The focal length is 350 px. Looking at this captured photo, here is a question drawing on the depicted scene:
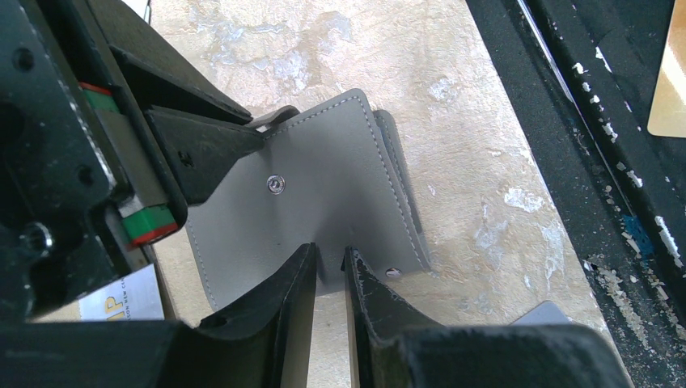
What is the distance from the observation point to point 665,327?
0.136m

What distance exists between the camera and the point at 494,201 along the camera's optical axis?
0.143m

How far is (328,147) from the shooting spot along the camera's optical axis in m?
0.152

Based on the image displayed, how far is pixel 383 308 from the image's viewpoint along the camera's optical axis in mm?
82

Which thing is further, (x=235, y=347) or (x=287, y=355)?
(x=287, y=355)

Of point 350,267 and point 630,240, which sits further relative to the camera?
point 630,240

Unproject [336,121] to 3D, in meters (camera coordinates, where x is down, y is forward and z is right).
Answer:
(-0.033, 0.151, -0.005)

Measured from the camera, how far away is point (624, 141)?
4.99 inches

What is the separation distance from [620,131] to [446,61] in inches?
2.85

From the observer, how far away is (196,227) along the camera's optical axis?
16.6 cm

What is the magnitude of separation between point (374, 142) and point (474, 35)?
6.5 cm

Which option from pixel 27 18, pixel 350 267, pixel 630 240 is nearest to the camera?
pixel 27 18

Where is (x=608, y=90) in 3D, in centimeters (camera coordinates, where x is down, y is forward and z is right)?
(-4.0, 12.9, 9.8)

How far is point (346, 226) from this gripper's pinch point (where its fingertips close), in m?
0.014

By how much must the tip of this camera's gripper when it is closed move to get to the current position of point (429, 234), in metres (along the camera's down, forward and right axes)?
(-0.008, 0.003, 0.043)

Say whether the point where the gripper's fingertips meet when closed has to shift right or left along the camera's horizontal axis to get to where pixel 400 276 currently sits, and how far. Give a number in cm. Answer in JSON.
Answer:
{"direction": "right", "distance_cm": 2.9}

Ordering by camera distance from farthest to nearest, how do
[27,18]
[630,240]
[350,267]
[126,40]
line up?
1. [630,240]
2. [350,267]
3. [126,40]
4. [27,18]

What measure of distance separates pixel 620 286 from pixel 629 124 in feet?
0.217

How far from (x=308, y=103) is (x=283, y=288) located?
10.7 centimetres

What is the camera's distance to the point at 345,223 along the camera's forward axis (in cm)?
15.0

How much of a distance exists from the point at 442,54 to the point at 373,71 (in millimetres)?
32

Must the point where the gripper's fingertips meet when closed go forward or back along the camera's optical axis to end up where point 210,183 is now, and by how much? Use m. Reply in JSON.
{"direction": "back", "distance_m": 0.053}

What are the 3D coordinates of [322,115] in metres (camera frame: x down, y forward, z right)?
(-0.035, 0.152, -0.011)

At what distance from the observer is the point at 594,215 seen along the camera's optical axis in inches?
5.75

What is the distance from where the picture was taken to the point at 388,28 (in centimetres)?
16.3

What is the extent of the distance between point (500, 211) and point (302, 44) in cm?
12.6

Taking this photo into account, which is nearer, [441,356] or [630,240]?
[441,356]
